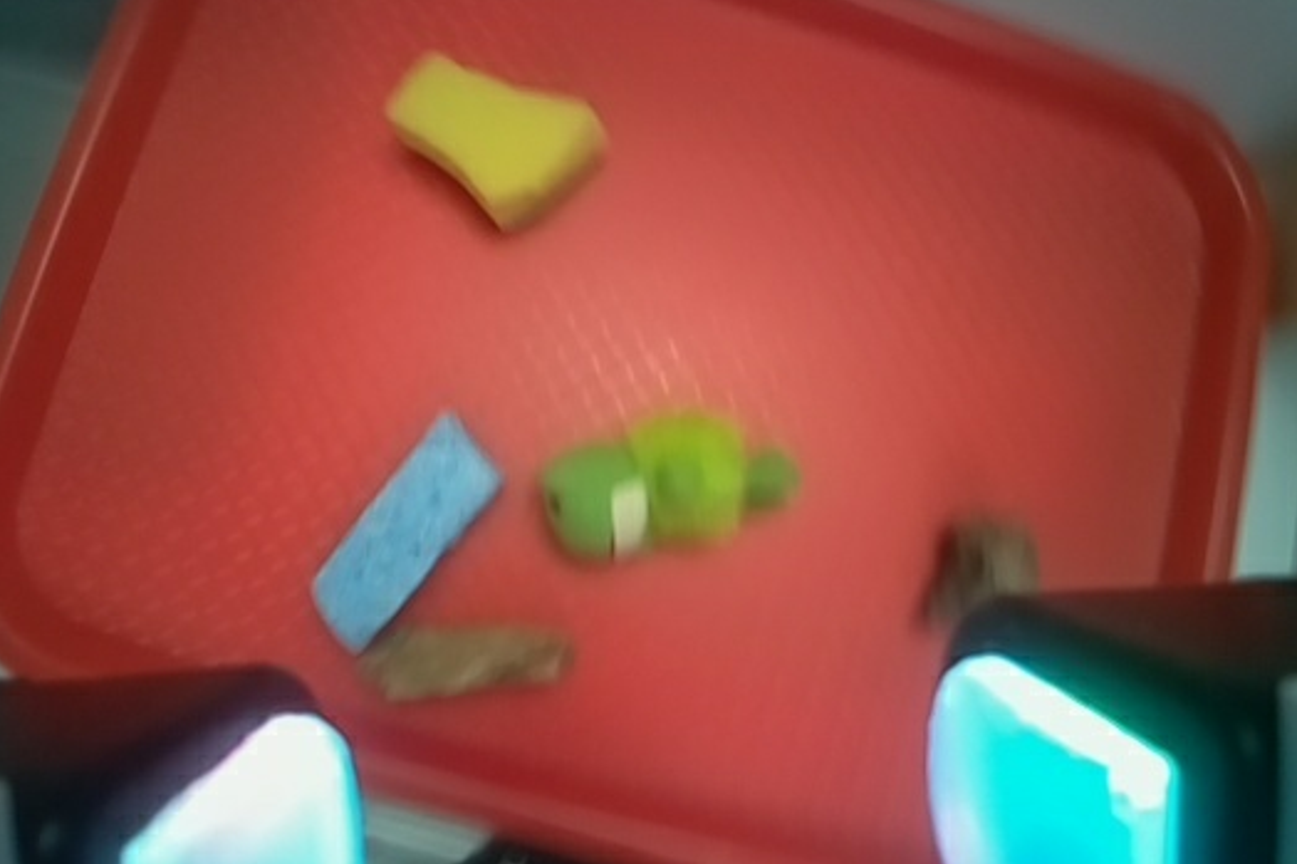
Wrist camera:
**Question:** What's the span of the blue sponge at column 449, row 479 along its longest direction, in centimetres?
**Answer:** Best guess, 6.4 centimetres.

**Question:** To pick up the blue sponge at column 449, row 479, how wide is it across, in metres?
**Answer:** 0.025 metres or so.

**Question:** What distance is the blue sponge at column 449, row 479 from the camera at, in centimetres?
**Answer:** Around 23.3 centimetres.

